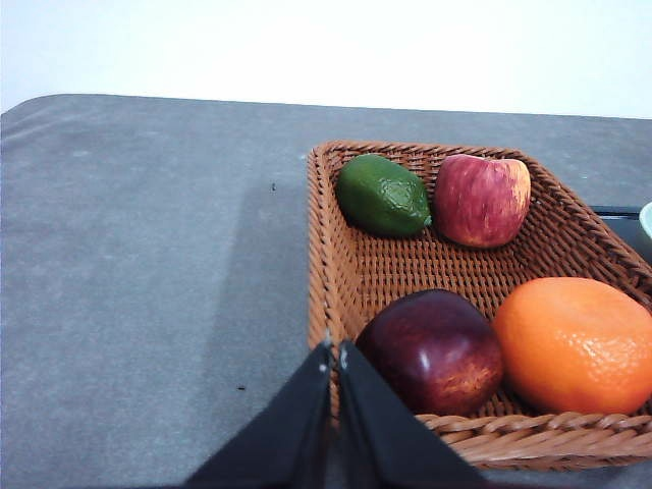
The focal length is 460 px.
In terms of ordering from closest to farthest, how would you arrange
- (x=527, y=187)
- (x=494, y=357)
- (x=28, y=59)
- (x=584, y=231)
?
(x=494, y=357)
(x=584, y=231)
(x=527, y=187)
(x=28, y=59)

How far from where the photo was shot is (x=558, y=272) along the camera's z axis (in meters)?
0.318

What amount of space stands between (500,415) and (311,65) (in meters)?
0.567

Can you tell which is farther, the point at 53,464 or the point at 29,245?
the point at 29,245

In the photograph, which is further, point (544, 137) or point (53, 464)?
point (544, 137)

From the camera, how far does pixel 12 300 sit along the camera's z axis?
302 millimetres

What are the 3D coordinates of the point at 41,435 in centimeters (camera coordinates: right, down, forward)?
(-14.4, 9.3, 22.5)

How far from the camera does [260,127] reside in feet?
1.995

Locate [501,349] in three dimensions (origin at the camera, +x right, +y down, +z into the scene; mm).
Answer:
(80, 52, 229)

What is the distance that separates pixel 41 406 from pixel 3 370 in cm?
4.0

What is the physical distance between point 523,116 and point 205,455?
2.237ft

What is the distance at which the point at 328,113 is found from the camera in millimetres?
675

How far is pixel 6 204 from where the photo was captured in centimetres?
40.1

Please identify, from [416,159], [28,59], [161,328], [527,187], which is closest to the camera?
[161,328]

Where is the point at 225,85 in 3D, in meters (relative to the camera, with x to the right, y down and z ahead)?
(-0.165, -0.232, 0.677)

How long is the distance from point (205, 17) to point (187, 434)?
1.873 ft

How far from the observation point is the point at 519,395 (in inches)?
9.27

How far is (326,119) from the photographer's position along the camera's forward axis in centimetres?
65.1

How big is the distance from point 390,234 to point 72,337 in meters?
0.226

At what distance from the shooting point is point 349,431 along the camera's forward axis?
0.312 ft

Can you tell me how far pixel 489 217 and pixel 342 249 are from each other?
0.110 m

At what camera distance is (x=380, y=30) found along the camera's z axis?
2.132 ft
